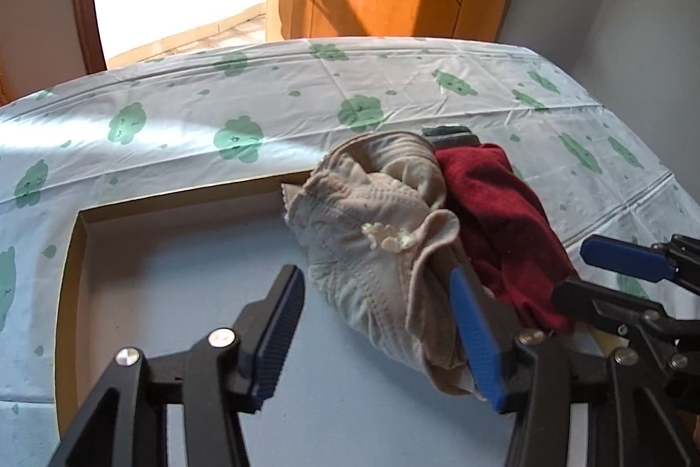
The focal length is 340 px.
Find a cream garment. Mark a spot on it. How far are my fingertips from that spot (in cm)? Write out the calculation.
Where the fingertips would meet: pixel (374, 275), depth ≈ 13.1 cm
Cream garment: pixel (378, 235), depth ≈ 15.4 cm
Forward = object depth − fingertip depth = 15.4 − 13.1 = 2.3 cm
Right of the fingertips ≈ 0.1 cm
Down from the fingertips ≈ -1.3 cm
Distance = √(forward² + right² + down²) = √(2.3² + 0.1² + (-1.3)²) = 2.6 cm
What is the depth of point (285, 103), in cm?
32.0
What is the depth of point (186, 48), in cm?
212.7
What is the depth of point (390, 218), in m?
0.16
